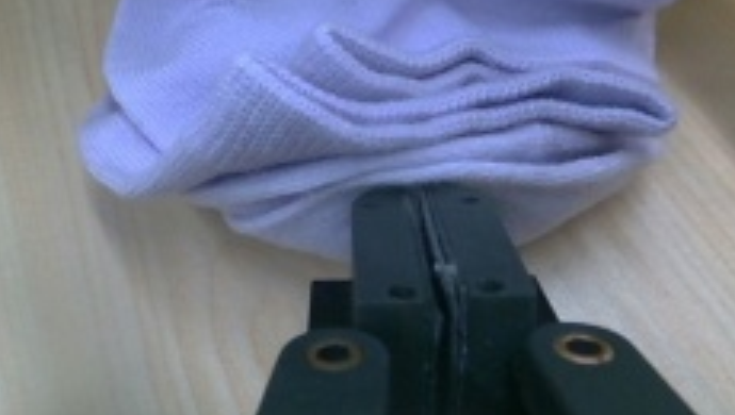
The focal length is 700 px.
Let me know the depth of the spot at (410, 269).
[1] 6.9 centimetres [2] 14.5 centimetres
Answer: 1
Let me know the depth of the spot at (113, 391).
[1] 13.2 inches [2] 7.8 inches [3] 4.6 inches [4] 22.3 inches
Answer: 3
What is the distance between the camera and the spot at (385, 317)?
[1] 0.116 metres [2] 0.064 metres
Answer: 2
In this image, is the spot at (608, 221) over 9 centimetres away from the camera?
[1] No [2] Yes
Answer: 2
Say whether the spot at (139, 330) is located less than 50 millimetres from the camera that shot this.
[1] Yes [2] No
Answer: 2
